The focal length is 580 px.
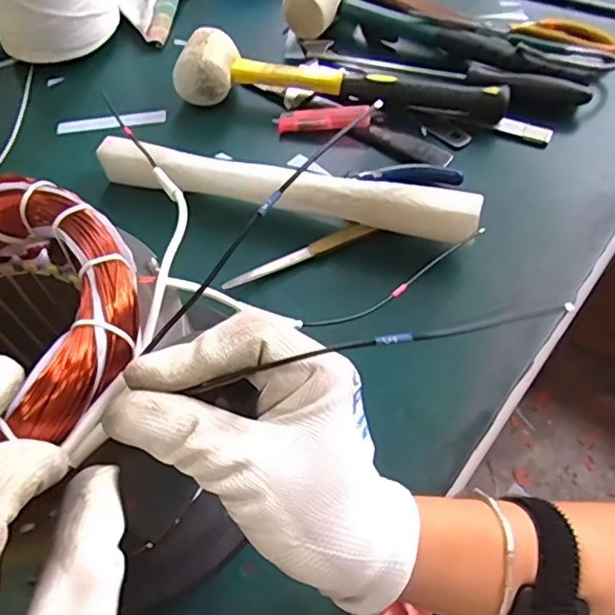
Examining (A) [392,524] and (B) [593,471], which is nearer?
(A) [392,524]

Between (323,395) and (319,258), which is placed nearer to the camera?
(323,395)

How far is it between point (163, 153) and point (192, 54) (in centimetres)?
10.8

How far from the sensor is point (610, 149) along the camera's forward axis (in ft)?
1.64

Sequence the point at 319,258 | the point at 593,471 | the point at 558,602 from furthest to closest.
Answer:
the point at 593,471 → the point at 319,258 → the point at 558,602

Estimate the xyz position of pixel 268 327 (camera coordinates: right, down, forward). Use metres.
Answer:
(-0.014, 0.007, 0.205)

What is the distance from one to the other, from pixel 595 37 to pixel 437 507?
1.648 ft

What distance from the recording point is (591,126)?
51.5 centimetres

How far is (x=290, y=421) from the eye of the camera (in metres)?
0.21

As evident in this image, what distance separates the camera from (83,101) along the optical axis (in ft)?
1.83

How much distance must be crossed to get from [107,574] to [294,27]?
0.55 meters

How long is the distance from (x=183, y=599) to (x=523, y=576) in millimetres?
177

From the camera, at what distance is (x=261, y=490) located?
197 mm

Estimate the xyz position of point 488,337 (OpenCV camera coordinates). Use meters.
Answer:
(0.126, 0.021, 0.409)

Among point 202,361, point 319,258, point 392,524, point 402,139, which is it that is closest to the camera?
point 202,361

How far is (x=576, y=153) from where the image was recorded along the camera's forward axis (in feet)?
1.63

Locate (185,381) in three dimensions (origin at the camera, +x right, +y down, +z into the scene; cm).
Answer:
(-4.1, 2.5, 19.5)

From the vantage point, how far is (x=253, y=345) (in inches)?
7.87

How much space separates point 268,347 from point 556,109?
1.415 ft

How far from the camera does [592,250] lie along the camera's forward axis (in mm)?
432

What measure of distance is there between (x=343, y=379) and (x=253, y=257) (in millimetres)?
240

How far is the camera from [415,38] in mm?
565

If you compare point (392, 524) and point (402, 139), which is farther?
point (402, 139)
